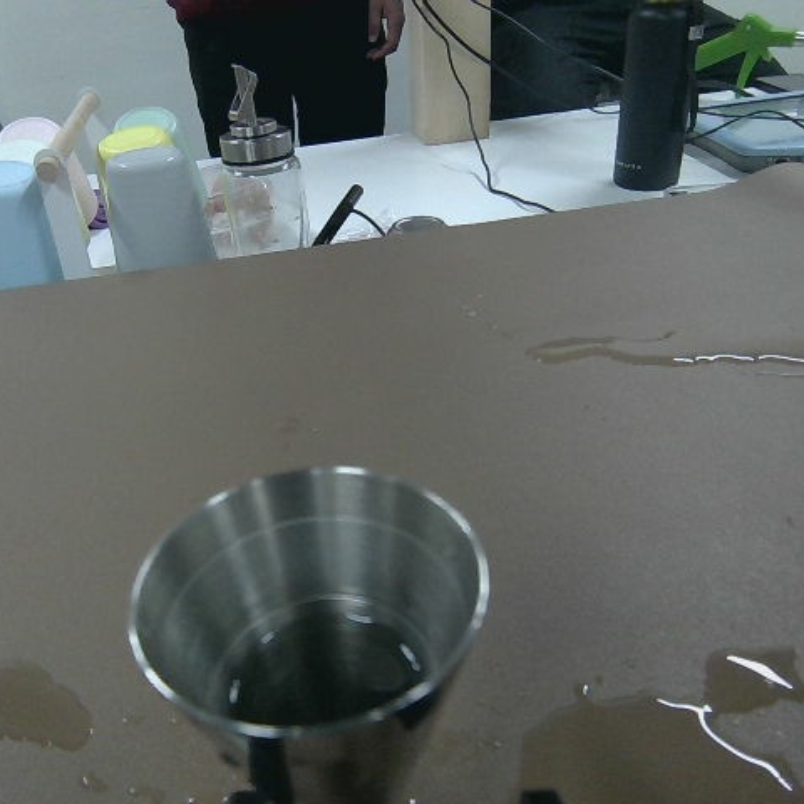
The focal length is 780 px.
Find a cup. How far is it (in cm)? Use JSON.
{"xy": [309, 612], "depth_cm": 13.2}
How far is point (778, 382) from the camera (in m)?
0.34
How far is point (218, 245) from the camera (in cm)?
59.7
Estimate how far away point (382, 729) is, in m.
0.10
